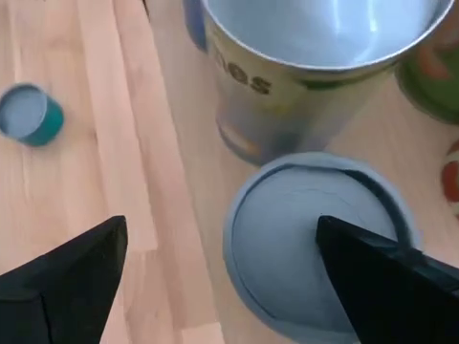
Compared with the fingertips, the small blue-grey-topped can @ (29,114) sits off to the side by 0.194 m left.
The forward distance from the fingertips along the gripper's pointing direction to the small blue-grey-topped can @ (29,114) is 0.241 m.
